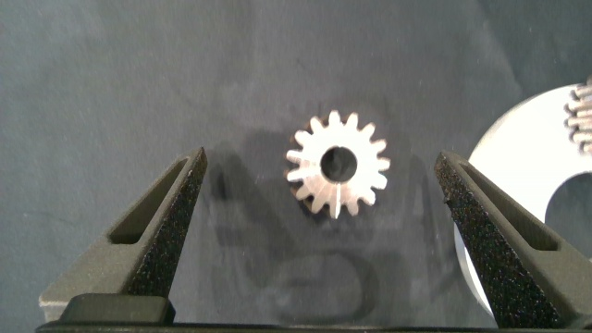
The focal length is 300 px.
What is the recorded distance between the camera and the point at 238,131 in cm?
14.1

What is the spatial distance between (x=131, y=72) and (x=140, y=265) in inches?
3.90

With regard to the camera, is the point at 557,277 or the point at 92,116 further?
the point at 92,116

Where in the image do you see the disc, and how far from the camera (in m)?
(518, 152), 0.149 m

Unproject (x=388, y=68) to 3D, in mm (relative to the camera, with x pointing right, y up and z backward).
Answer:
(45, 48, -148)

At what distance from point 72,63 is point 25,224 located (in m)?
0.075

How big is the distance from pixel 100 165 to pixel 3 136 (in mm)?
42

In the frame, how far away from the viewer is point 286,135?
0.143 metres

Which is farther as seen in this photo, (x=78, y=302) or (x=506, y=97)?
(x=506, y=97)

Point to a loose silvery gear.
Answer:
[338, 164]

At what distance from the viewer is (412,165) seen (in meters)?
0.151

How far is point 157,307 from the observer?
0.199 ft

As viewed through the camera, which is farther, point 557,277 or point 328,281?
point 328,281

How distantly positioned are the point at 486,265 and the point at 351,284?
0.072 m

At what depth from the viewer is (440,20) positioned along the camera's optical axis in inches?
5.90

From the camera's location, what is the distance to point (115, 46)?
0.440ft

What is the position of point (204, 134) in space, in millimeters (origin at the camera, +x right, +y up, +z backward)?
(-42, 15, -140)

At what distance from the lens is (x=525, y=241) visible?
86mm

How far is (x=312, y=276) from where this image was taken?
0.147 metres
